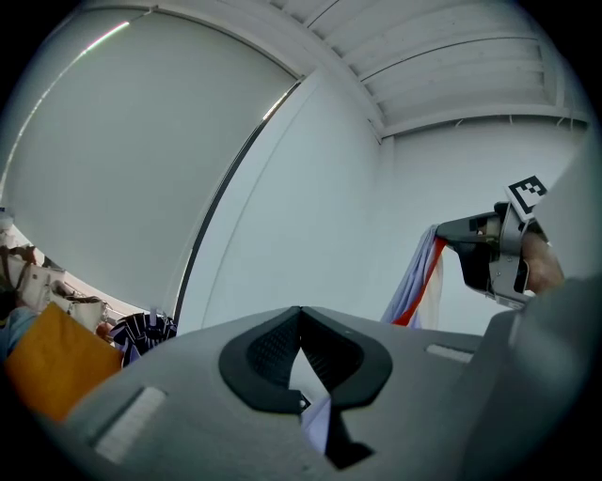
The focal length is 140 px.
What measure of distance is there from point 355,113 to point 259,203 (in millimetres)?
1261

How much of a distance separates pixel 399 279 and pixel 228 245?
102.7 cm

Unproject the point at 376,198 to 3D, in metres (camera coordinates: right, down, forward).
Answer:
(0.661, -0.359, 1.137)

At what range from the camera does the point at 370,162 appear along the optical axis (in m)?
1.112

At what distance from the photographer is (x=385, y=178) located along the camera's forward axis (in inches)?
44.90

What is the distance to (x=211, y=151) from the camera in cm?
53.2

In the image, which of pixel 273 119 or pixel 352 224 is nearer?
pixel 273 119

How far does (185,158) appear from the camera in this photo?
471mm

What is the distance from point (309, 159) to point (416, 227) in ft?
2.866

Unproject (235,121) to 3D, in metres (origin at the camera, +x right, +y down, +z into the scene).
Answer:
(-0.343, -0.616, 0.573)

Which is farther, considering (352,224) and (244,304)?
(352,224)

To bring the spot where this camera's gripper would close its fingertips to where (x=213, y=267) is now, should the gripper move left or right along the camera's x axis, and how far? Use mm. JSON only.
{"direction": "left", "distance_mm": 325}

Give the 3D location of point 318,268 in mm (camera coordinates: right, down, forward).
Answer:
(97, 166, 798)

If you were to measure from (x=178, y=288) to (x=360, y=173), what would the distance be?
1.358 meters

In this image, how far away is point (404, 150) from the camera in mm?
1097

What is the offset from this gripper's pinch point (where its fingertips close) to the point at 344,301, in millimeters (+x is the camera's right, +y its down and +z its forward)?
(316, 412, 880)

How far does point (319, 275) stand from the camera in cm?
80.8

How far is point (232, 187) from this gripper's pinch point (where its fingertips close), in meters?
0.525

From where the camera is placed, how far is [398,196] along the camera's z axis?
102.3cm

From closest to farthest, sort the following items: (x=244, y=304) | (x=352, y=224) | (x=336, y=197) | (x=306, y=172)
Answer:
(x=244, y=304)
(x=306, y=172)
(x=336, y=197)
(x=352, y=224)

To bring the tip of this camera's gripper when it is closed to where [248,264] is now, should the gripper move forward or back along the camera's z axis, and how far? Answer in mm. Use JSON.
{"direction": "forward", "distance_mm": 451}

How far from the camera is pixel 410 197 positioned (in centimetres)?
95.0

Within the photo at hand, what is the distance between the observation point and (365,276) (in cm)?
98.9

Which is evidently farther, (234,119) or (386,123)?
(386,123)

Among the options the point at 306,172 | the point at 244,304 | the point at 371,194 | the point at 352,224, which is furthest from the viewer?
the point at 371,194

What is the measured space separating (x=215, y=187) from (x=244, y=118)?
42.3 cm

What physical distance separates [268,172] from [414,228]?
3.373 feet
